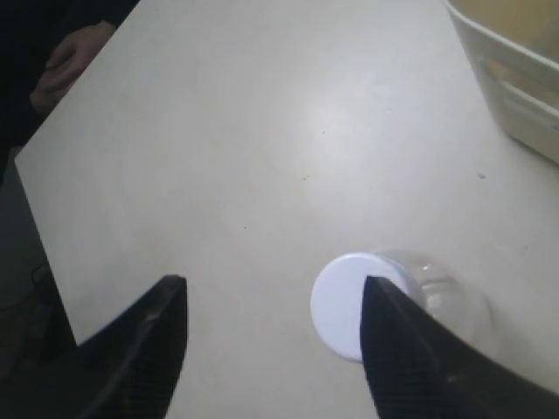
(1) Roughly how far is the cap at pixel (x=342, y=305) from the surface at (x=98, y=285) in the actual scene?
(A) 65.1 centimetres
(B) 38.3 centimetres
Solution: B
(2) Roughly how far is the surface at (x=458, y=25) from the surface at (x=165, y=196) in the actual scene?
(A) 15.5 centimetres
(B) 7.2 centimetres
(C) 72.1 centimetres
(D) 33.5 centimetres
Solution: D
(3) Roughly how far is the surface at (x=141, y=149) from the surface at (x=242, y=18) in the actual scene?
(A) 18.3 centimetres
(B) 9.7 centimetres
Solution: A
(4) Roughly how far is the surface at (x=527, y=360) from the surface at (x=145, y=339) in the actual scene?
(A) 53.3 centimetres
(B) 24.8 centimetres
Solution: B
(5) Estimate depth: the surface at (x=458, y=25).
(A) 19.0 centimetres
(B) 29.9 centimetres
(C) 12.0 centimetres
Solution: A
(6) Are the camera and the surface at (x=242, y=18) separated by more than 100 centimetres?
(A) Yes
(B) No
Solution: B
